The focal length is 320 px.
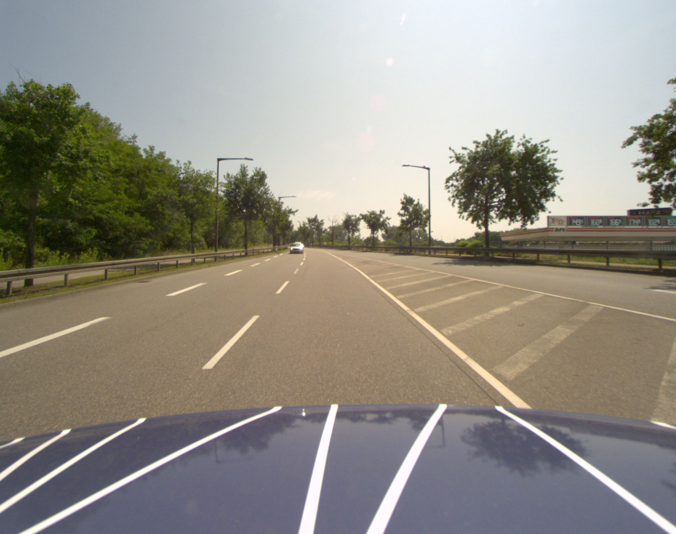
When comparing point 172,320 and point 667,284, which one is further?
point 667,284

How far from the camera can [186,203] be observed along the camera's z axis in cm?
2074

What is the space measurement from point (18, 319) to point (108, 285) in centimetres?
496

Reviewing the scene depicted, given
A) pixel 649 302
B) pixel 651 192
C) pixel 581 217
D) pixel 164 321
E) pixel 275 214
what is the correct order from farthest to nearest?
1. pixel 275 214
2. pixel 581 217
3. pixel 651 192
4. pixel 649 302
5. pixel 164 321

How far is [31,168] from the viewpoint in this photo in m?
9.83

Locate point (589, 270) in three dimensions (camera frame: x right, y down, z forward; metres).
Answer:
(11.21, 0.12, 14.45)

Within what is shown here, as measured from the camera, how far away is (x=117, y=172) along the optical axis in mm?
23729

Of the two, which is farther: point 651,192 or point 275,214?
point 275,214

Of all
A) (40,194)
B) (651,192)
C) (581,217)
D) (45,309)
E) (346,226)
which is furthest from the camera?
(346,226)

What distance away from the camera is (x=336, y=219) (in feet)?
238

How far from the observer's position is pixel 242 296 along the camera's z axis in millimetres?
10266

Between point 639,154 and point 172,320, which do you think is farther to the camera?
point 639,154

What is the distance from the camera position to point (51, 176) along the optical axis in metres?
11.9

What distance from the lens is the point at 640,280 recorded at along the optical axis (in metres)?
11.6

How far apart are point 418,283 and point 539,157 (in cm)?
1660

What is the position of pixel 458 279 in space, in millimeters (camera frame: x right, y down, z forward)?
(4851, 465, 12984)

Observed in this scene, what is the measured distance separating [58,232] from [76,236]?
0.83 m

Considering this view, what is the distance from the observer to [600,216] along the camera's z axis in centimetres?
2952

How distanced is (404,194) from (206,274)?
2431 cm

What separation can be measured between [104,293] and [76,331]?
5888mm

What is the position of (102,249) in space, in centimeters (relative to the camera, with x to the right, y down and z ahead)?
(-1583, -122, 2139)

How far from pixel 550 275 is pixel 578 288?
142 inches

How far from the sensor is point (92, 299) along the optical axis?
409 inches
